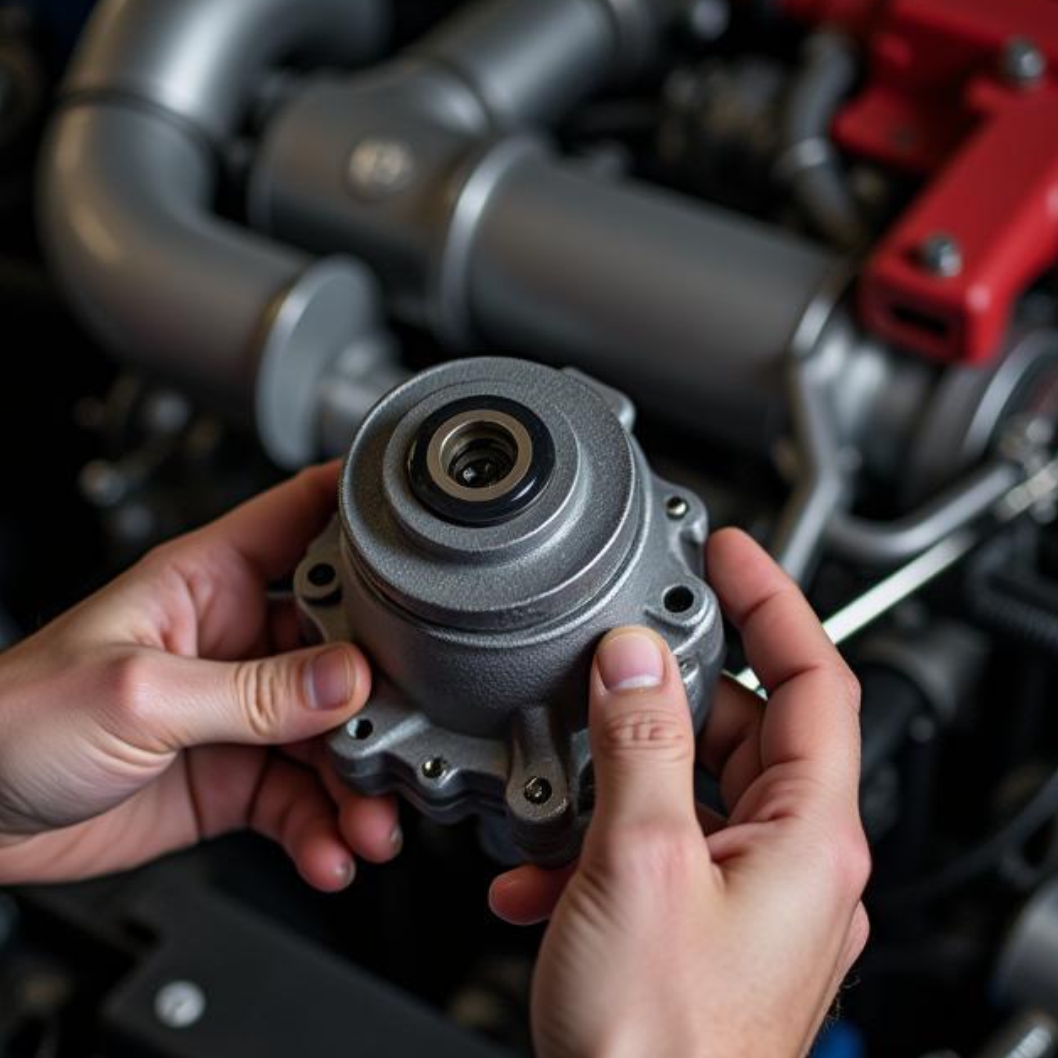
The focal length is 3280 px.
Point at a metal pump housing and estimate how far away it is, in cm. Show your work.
Pixel: (502, 589)
Opposite edges: (495, 847), (523, 361)
Span in pixels = √((523 − 495)² + (847 − 361)²) = 487 px
True span ≈ 13.1 cm
Distance from the camera = focal length × true span ÷ span in pixels = 3280 × 13.1 ÷ 487 = 88.2 cm
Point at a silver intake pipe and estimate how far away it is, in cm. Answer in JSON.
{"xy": [174, 149], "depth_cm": 120.0}
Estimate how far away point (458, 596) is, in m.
0.861
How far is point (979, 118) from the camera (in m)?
1.144
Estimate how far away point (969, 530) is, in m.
1.068
